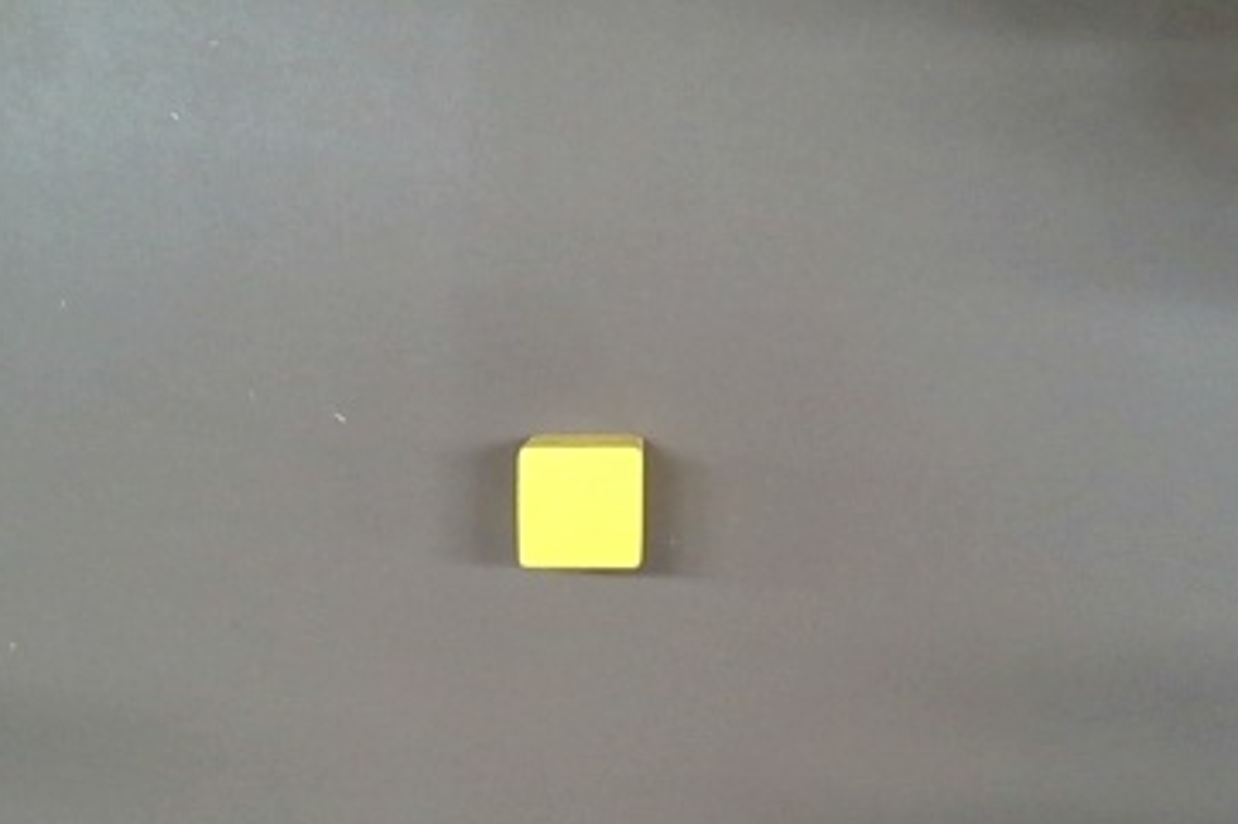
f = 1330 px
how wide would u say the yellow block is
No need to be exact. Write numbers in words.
Five centimetres

